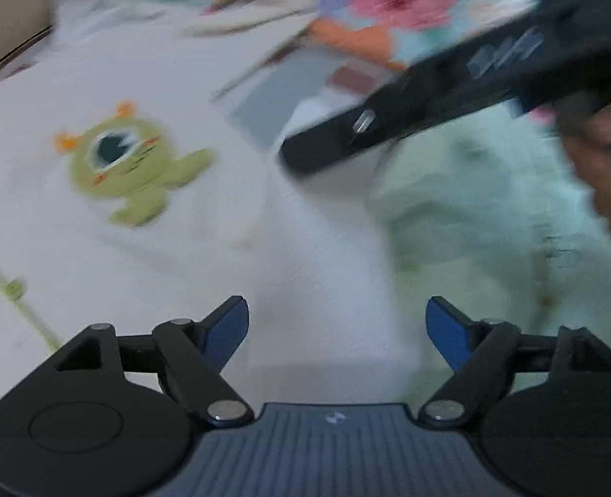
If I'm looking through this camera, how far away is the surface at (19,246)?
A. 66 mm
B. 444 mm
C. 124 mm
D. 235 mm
D.
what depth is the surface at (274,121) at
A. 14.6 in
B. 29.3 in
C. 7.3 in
A.
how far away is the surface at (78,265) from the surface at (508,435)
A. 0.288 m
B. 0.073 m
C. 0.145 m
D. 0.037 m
A.
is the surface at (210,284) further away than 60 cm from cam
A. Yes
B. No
B.
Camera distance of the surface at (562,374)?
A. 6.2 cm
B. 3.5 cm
A.
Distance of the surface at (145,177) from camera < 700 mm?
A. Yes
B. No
A.
